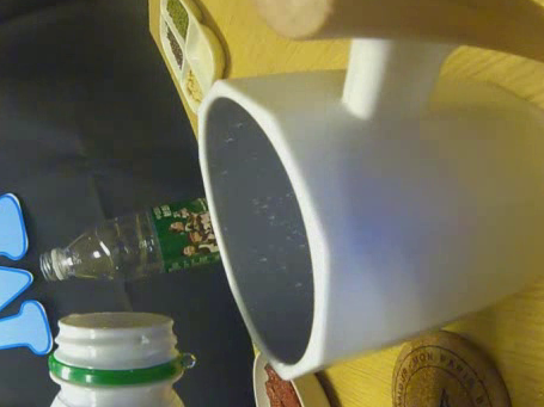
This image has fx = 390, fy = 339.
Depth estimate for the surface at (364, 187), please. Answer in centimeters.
6.3 centimeters.
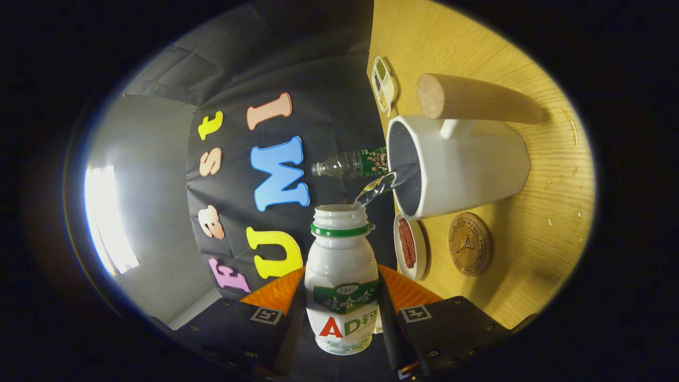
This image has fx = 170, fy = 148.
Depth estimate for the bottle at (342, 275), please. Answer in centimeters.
9.9 centimeters.
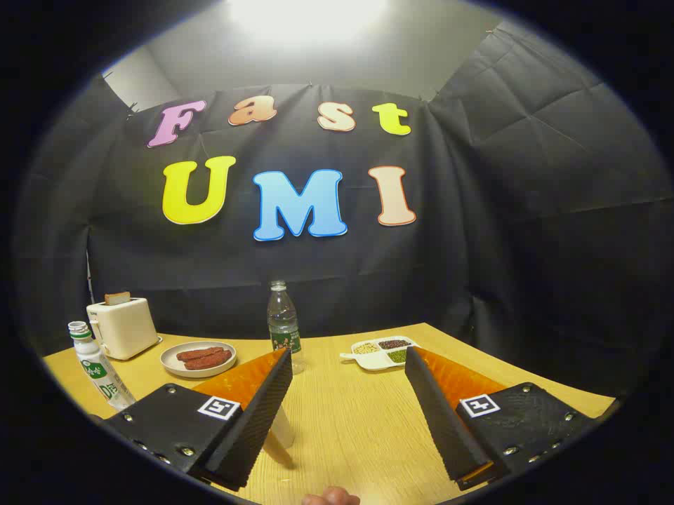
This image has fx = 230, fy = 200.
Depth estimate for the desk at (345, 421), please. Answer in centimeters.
23.6 centimeters.
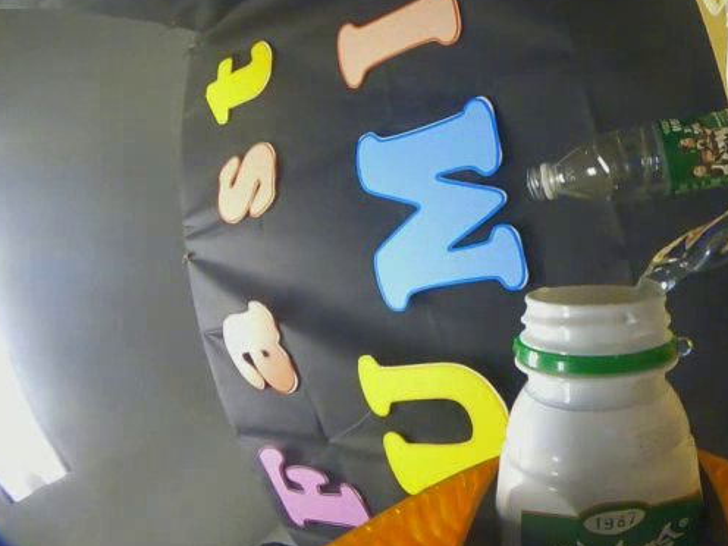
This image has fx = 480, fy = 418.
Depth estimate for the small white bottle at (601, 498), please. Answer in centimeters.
8.7 centimeters.
